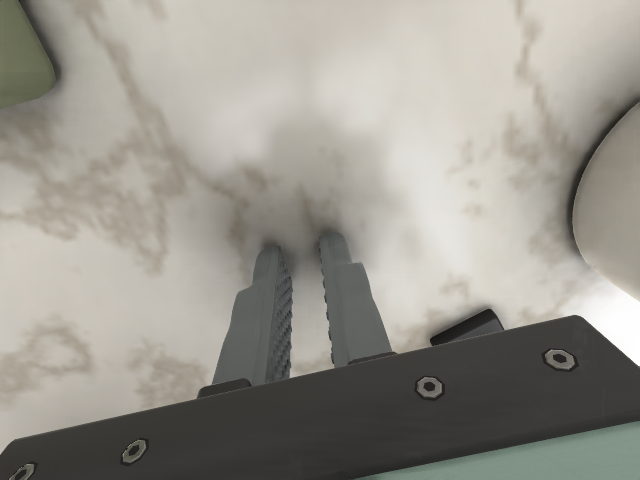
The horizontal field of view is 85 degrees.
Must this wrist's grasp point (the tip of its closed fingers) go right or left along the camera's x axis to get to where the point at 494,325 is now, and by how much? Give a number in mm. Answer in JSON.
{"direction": "right", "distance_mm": 89}

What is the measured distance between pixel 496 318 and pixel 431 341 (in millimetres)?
32

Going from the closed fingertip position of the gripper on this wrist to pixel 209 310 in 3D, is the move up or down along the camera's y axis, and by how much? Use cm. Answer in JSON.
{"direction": "down", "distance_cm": 2.4}

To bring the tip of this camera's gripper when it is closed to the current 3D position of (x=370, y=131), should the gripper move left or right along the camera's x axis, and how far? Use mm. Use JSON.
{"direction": "right", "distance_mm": 25}

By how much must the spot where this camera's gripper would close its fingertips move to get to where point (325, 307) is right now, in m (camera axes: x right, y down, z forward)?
(0.009, 0.023, 0.013)

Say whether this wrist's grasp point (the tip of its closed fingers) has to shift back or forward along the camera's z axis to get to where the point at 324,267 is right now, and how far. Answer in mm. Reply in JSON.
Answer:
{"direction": "back", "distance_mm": 29}

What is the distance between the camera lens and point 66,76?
117mm

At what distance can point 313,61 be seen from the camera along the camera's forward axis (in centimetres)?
11.9

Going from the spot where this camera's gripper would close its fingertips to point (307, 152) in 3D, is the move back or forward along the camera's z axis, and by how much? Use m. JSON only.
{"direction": "back", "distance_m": 0.020}

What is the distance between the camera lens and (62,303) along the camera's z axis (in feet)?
0.513

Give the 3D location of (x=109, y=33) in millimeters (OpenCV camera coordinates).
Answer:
(-68, -67, 113)

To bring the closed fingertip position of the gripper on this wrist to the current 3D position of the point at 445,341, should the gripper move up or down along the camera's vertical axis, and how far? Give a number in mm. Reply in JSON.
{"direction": "down", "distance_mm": 41}

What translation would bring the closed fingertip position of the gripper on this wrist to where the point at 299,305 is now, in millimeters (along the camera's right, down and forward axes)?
(-3, 22, 11)

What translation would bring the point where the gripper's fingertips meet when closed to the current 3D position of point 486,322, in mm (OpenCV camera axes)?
(85, 30, 12)

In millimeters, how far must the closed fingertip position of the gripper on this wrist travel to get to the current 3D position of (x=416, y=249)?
49

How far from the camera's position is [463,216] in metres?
0.148

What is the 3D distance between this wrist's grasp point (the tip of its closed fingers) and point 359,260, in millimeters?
24

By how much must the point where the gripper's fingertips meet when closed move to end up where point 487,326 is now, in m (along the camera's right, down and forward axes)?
(0.086, 0.032, 0.013)
